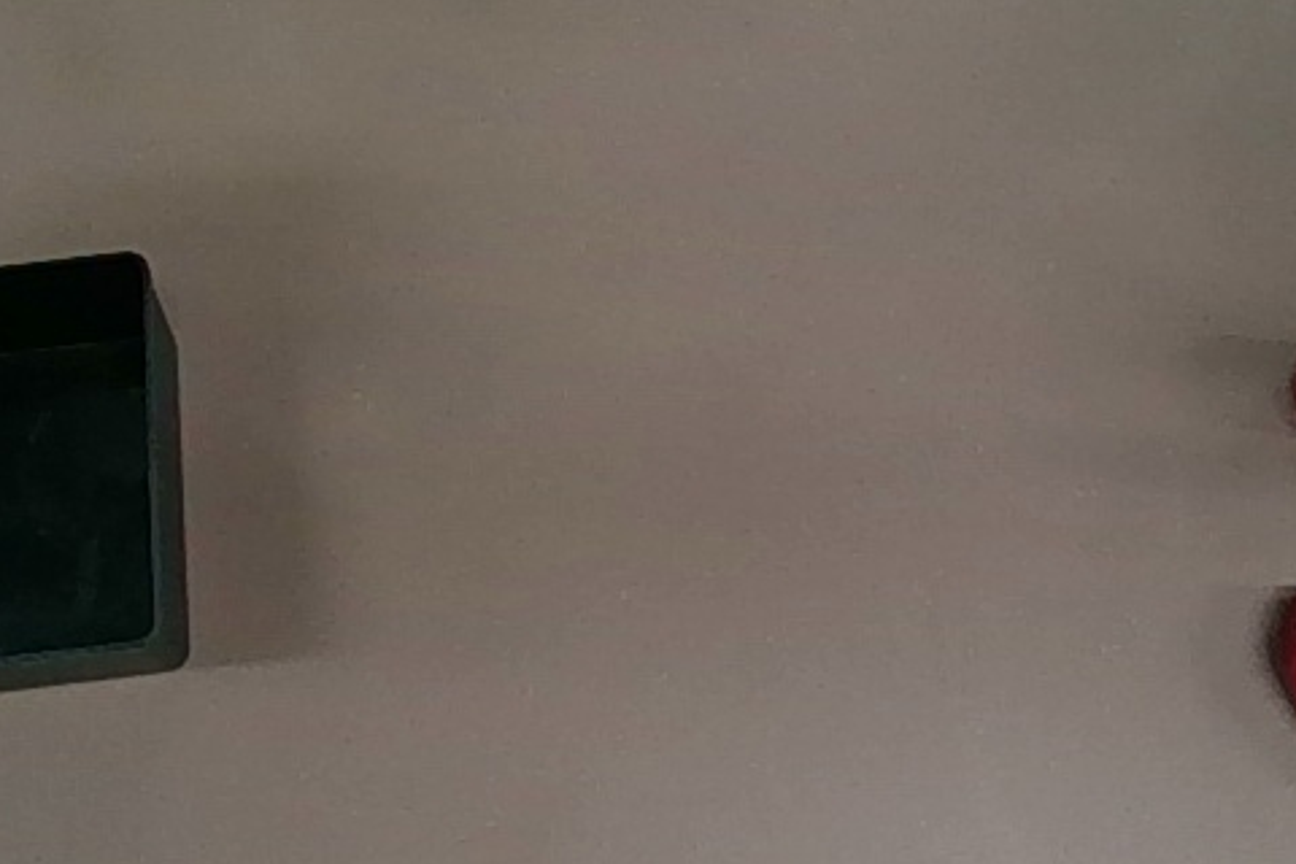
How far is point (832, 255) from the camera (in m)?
1.164
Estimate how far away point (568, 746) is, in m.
1.059
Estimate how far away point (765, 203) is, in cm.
117.6
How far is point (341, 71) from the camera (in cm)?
120.9
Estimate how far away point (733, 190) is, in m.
1.179
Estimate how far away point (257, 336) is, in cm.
114.4
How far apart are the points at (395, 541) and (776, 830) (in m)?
0.294
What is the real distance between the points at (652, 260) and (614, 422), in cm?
11.7
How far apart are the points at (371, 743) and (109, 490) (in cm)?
23.5
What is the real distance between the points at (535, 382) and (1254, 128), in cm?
51.7
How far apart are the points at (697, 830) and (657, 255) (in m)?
0.376
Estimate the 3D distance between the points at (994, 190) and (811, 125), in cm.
13.1
